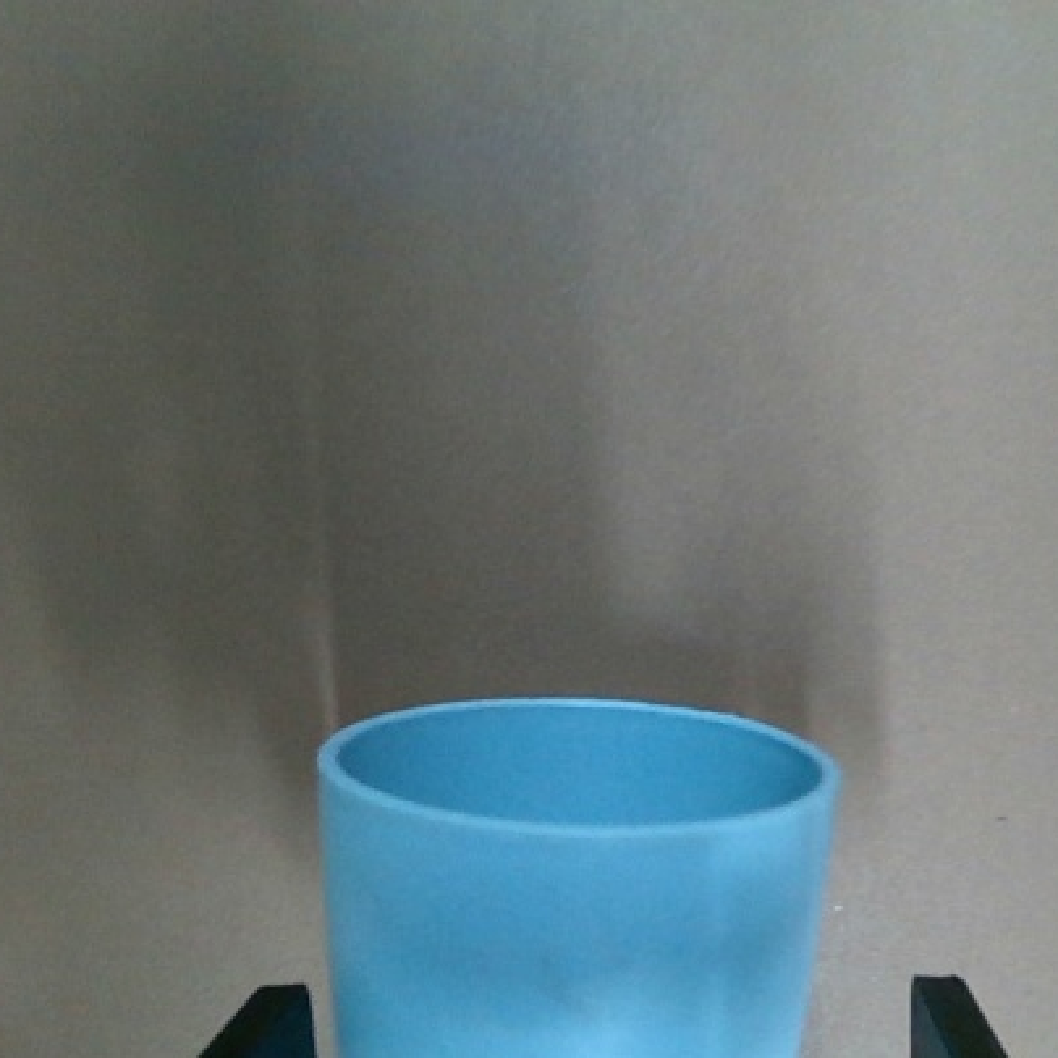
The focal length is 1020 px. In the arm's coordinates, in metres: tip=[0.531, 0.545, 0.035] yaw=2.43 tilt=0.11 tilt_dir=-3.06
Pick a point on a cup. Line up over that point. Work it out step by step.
Cup: pixel (574, 996)
Where the gripper would land: (615, 1001)
Gap right in the image ~ -0.005 m
Gap up in the image ~ 0.017 m
Image right, in the arm's axes = (cos(yaw), sin(yaw)) = (cos(2.43), sin(2.43)) = (-0.757, 0.653)
Image up, in the arm's axes = (-sin(yaw), cos(yaw)) = (-0.653, -0.757)
Move = gap right * image right + gap up * image up = -0.005 * (-0.757, 0.653) + 0.017 * (-0.653, -0.757) = (-0.007, -0.016) m
New position = tip + move = (0.531, 0.545) + (-0.007, -0.016) = (0.524, 0.529) m
Distance to move = sqrt((-0.007)**2 + (-0.016)**2) = 0.017 m
Lined up to begin with (within 0.02 m)? 0.017 < 0.02, so yes
